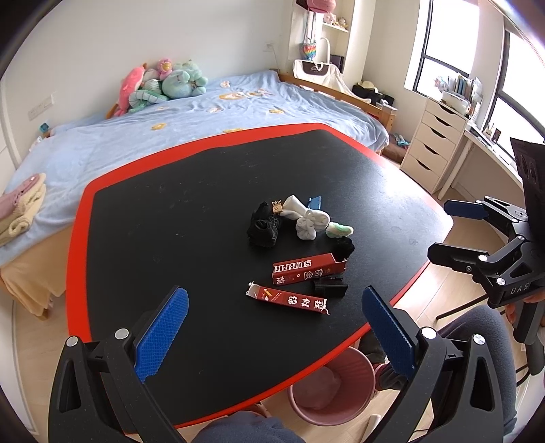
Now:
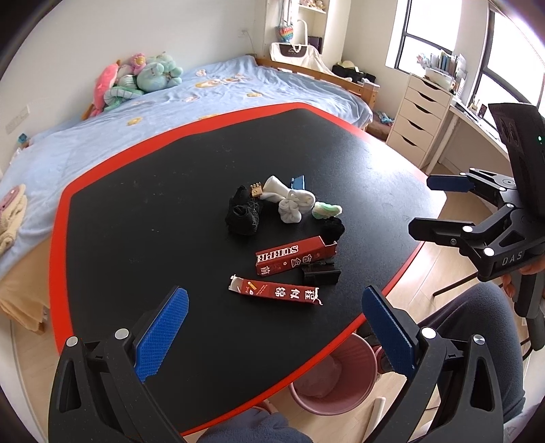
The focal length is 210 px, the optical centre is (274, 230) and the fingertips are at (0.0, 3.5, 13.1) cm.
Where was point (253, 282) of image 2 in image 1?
[269, 290]
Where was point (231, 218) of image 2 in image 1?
[253, 231]
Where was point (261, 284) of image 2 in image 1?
[276, 291]
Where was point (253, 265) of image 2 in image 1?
[269, 275]
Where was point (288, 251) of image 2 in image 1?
[302, 265]
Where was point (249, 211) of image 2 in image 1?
[270, 226]
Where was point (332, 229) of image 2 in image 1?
[343, 247]
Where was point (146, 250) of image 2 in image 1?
[168, 252]
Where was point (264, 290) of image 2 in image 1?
[278, 297]
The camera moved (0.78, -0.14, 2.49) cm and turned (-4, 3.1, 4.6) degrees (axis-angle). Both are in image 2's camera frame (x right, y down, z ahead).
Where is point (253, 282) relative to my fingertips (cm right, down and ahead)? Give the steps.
Same point in image 1: (269, 290)
Lens distortion: small
With the camera's turn undone = (269, 290) rotated by (4, -3.1, -4.6) degrees = (262, 275)
Disparity in x = 262 - 253 = 9 px, too small to triangulate
Depth ≈ 19.7 cm
Right of the camera ≈ -2.1 cm
Down from the camera ≈ 5.0 cm
From the fingertips = (right, down, depth) - fingertips = (-2.1, 5.0, 19.7) - (0.0, 3.5, 13.1) = (-2.1, 1.5, 6.6) cm
Would closing now pinch that exact spot? no
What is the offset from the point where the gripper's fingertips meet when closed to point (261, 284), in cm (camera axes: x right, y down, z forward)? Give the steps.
Same point in image 1: (276, 291)
Lens distortion: small
With the camera's turn undone = (276, 291) rotated by (4, -3.1, -4.6) degrees = (269, 276)
Disparity in x = 269 - 261 = 8 px, too small to triangulate
Depth ≈ 19.7 cm
Right of the camera ≈ -1.3 cm
Down from the camera ≈ 5.2 cm
From the fingertips = (right, down, depth) - fingertips = (-1.3, 5.2, 19.7) - (0.0, 3.5, 13.1) = (-1.3, 1.7, 6.6) cm
Would closing now pinch that exact spot? no
